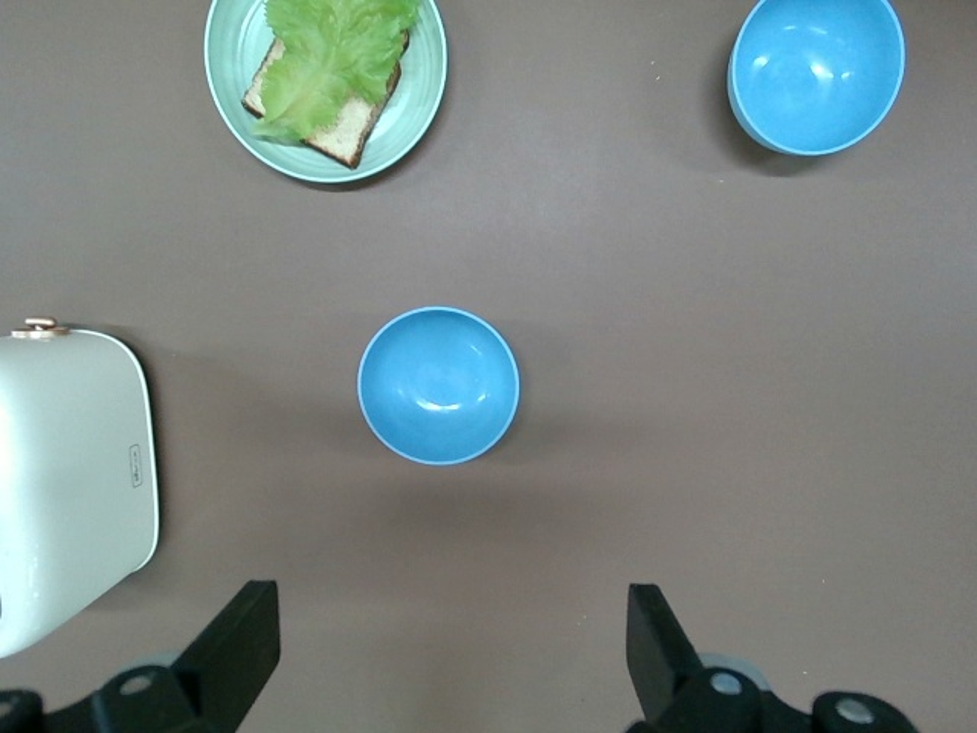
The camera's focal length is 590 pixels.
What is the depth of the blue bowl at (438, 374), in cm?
49.8
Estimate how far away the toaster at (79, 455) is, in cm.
48.1
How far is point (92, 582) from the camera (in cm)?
46.3
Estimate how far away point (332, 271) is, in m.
0.529
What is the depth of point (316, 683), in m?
0.597
